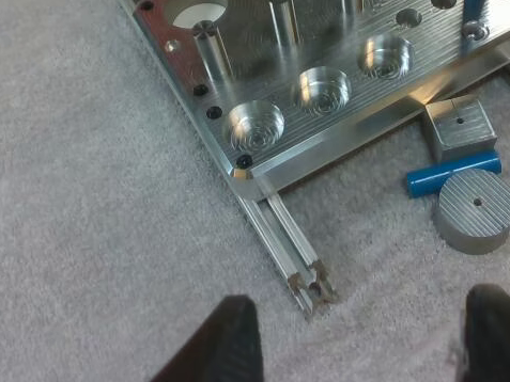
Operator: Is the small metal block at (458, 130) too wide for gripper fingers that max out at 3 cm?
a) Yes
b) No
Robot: a)
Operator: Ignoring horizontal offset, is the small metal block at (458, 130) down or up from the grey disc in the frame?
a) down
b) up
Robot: b)
